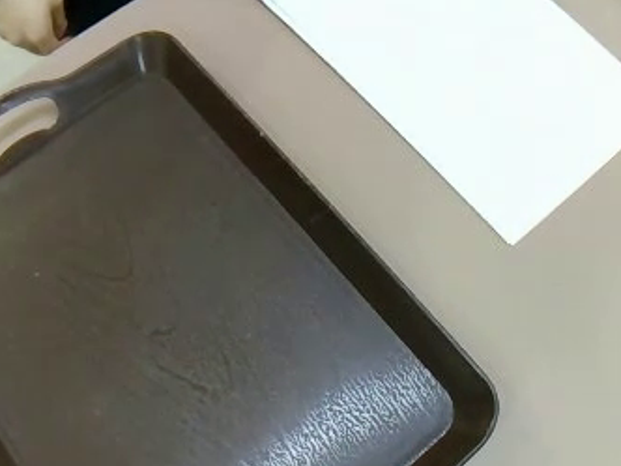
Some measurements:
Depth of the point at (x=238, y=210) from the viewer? 47.1 centimeters.
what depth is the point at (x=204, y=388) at 42.1 centimeters.
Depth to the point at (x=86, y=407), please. 41.3 centimeters.
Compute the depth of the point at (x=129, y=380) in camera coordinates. 42.1 centimeters.
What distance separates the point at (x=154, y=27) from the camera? 54.1 centimeters.
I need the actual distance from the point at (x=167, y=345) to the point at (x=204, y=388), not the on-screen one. 3.8 centimeters.
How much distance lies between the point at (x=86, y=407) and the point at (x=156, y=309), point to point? 7.9 centimeters.
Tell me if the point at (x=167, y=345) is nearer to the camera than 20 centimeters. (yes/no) No.
